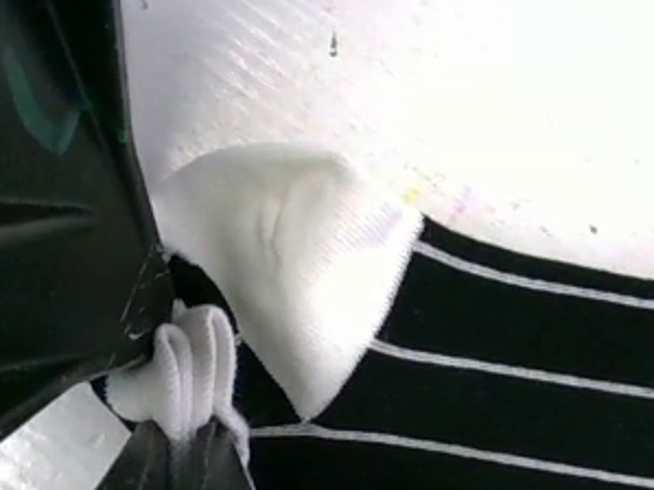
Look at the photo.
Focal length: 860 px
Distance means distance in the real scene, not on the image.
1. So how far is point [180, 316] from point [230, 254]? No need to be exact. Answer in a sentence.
The estimated distance from point [230, 254] to point [180, 316] is 14 mm.
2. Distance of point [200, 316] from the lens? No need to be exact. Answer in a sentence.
The camera's distance to point [200, 316] comes out to 145 mm.
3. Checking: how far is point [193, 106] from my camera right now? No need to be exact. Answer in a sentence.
Point [193, 106] sits 161 mm from the camera.
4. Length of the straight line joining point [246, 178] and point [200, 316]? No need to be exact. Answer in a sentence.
Measured point to point, point [246, 178] and point [200, 316] are 25 mm apart.
